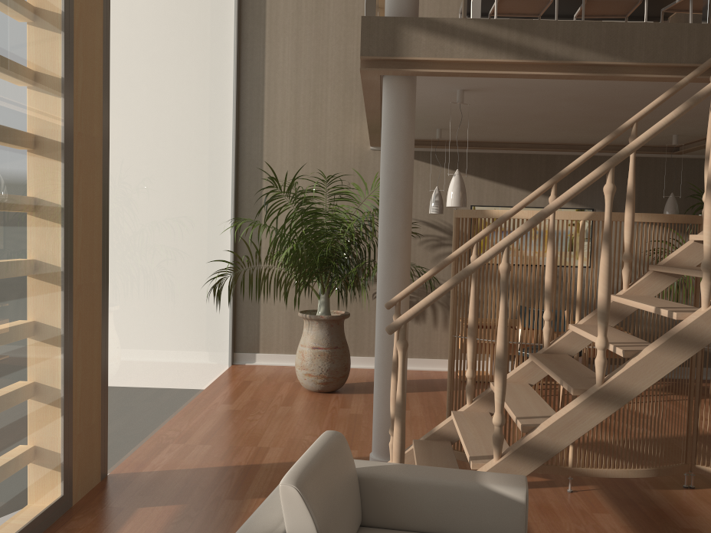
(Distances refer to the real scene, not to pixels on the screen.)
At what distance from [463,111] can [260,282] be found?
230 cm

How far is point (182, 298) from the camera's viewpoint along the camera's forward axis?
5.55 m

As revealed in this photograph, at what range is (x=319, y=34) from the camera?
7.27 metres

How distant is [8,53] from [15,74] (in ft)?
0.30

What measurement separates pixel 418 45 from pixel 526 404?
2.05 meters

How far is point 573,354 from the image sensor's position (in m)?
3.74

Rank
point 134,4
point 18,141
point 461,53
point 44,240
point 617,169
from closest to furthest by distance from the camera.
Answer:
point 18,141, point 44,240, point 461,53, point 134,4, point 617,169

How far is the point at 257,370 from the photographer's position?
282 inches

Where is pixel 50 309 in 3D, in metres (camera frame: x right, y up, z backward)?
(-1.47, -0.21, -3.31)

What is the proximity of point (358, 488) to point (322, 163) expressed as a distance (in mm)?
5209

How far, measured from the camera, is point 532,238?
7287mm

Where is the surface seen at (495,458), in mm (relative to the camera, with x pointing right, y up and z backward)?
(594, -816, -2871)

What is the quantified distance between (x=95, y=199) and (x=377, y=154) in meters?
4.00

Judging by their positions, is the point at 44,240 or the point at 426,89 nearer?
the point at 44,240

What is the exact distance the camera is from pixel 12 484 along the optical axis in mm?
3007

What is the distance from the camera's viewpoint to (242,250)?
7424mm

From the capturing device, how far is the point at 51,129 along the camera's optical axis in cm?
328

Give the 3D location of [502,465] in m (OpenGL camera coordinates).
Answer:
(0.62, -0.84, -2.85)

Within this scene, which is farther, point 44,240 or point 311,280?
point 311,280

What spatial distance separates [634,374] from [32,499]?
9.08 ft

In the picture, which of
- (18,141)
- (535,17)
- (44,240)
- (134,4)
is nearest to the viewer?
(18,141)

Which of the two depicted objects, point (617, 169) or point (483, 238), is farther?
point (617, 169)

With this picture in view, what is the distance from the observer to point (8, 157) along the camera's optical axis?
290 cm
